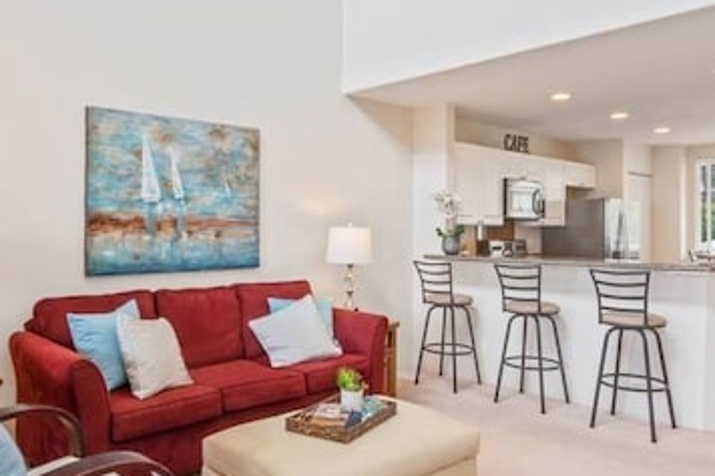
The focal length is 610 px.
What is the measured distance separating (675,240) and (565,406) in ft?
14.6

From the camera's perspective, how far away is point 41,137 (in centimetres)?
327

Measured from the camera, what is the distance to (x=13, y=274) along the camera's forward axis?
3191mm

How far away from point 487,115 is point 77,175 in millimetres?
3707

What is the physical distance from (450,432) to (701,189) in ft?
22.2

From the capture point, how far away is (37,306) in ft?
10.3

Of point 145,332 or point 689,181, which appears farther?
point 689,181

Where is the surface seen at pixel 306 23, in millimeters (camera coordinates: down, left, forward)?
(-1623, 395, 4549)

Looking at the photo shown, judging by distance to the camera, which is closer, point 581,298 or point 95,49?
point 95,49

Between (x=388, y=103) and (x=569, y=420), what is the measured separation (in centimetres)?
280

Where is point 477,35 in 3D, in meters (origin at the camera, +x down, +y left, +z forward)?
(-1.28, -0.74, 3.85)

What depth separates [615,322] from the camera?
3974 mm

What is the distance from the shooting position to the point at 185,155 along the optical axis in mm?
3850

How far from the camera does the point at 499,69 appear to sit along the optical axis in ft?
13.4

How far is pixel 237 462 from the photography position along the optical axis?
7.59 ft

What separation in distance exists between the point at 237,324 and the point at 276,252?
0.76 m

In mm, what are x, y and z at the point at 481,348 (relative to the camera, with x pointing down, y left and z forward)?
(884, -981, 5007)

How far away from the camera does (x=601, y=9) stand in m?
3.30

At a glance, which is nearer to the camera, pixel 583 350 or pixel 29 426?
pixel 29 426

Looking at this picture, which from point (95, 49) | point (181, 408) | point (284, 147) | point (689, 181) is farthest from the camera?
point (689, 181)

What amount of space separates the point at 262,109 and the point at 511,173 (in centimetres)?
274

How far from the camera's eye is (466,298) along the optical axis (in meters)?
4.96

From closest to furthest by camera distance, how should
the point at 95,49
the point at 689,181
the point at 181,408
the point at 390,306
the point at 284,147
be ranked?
1. the point at 181,408
2. the point at 95,49
3. the point at 284,147
4. the point at 390,306
5. the point at 689,181
